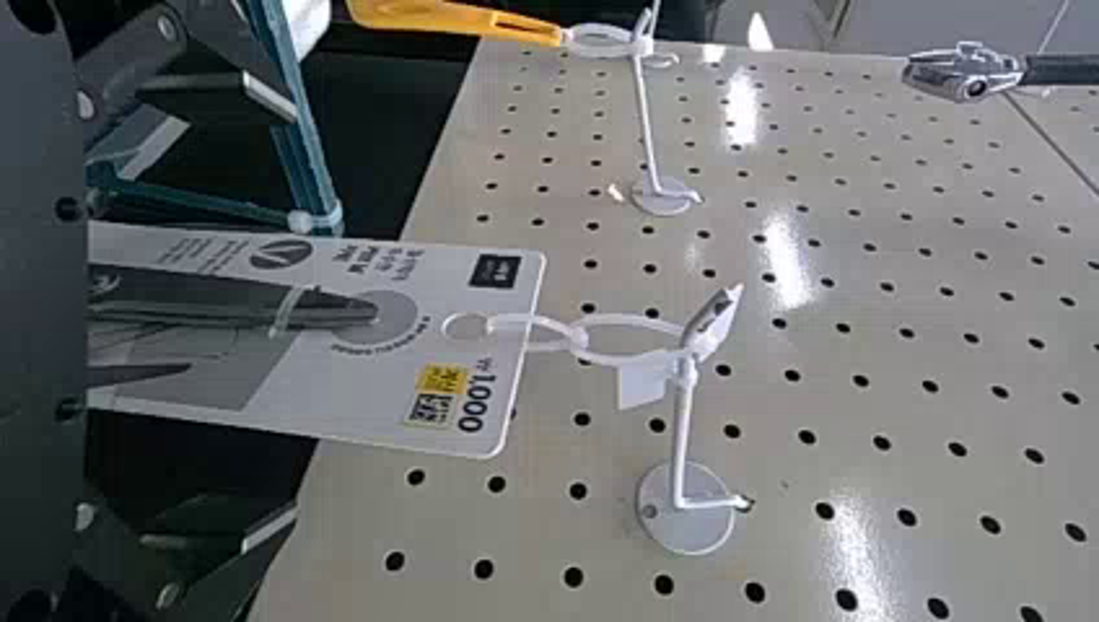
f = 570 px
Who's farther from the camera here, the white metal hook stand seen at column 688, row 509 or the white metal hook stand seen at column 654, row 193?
The white metal hook stand seen at column 654, row 193.

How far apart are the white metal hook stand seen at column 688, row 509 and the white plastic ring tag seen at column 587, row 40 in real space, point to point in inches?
7.8 inches.

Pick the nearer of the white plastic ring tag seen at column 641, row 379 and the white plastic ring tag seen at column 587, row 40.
The white plastic ring tag seen at column 641, row 379.

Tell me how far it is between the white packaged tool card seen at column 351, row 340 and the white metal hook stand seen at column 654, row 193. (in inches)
8.6 inches.

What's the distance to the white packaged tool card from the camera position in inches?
5.1 inches.

